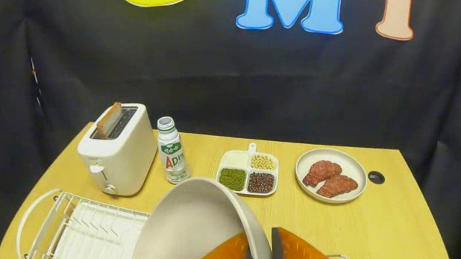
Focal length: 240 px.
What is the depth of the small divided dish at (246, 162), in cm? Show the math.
Real size ≈ 15.8 cm
Edges: (219, 166), (278, 171)
Apparent size = √((278 - 219)² + (171 - 166)²) = 59 px
Distance from the camera = focal length · real size / apparent size = 240 · 15.8 / 59 = 64.3 cm
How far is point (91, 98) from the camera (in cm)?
71.7
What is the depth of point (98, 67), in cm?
65.4
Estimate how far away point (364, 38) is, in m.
0.718
